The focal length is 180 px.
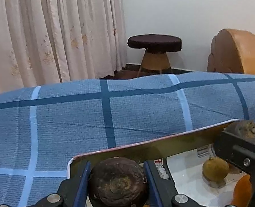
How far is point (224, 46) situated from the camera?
4.059 ft

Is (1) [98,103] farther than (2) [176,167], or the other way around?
(1) [98,103]

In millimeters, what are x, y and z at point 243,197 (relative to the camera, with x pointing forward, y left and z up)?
(115, -106, -80)

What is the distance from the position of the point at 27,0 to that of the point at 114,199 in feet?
4.370

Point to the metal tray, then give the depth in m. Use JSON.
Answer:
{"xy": [142, 149], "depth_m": 0.164}

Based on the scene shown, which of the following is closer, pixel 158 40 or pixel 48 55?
pixel 48 55

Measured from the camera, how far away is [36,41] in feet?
3.567

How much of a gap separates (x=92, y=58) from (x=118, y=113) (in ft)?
5.743

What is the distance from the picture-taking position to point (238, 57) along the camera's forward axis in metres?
0.930

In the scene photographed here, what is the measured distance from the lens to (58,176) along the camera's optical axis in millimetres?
178

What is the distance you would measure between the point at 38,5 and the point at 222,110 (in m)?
1.257

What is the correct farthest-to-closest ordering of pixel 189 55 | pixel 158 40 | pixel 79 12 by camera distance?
pixel 189 55 → pixel 158 40 → pixel 79 12

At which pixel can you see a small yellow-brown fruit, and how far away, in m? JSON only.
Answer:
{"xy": [215, 169], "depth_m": 0.155}

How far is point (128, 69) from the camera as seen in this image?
2.523 metres

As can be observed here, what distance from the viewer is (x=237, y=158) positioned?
0.286 feet

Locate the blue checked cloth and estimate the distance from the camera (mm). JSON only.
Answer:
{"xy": [45, 135], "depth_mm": 212}

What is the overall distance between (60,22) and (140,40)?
34.88 inches

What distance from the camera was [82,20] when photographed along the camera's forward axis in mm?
1549

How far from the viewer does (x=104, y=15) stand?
5.999 feet

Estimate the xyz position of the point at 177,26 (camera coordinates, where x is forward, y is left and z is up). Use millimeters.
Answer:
(2131, -674, 1031)
